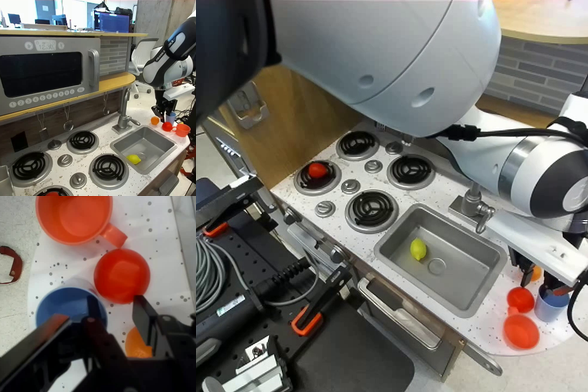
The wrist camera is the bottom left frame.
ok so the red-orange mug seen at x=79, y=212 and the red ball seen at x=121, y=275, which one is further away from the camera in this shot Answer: The red-orange mug
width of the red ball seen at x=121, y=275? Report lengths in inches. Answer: 1.8 inches
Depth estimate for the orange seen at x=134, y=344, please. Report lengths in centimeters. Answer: 17.7 centimeters
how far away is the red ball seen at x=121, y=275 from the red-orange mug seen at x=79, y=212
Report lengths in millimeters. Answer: 73 millimeters
